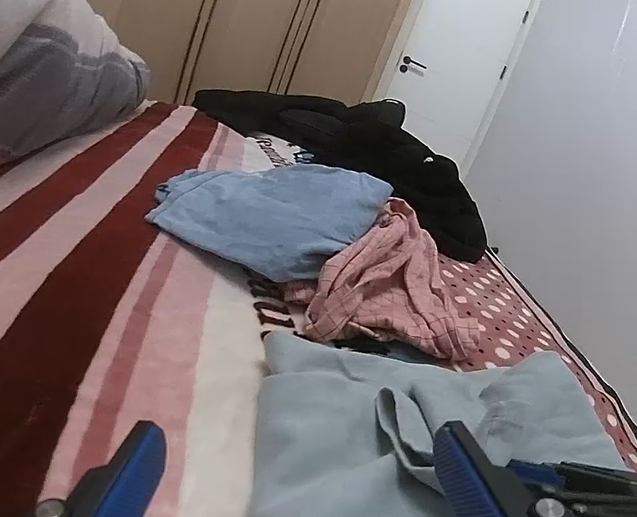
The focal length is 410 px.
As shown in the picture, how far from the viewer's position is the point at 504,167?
250.9 centimetres

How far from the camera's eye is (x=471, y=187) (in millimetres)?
2821

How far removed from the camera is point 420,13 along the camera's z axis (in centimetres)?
227.8

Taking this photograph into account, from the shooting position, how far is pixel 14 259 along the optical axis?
0.307 metres

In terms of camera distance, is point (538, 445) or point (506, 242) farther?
point (506, 242)

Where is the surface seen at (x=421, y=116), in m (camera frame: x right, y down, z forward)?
(0.707, -0.989, 2.660)

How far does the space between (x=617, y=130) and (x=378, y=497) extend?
2.244 meters

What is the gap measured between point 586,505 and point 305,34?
2.033 m

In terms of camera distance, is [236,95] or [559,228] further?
[559,228]

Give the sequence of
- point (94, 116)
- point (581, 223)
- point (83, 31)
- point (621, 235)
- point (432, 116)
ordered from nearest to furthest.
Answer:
1. point (83, 31)
2. point (94, 116)
3. point (621, 235)
4. point (581, 223)
5. point (432, 116)

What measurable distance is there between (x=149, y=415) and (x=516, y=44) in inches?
124.48

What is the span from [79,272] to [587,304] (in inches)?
81.17

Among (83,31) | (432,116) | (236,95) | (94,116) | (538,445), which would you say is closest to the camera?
(538,445)

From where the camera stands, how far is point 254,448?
23.3 cm

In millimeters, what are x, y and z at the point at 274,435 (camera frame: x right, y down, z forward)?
(-26, 105, 229)

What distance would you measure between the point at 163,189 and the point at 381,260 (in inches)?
11.96

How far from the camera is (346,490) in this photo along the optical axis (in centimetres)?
18.5

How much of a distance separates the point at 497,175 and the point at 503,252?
54.9cm

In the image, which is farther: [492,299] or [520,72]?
[520,72]

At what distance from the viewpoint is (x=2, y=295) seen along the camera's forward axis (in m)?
0.259

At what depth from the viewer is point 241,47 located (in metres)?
1.747

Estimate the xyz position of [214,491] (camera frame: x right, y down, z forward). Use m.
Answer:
(-0.058, 0.128, 0.196)

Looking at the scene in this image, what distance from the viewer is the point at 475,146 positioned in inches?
110.43
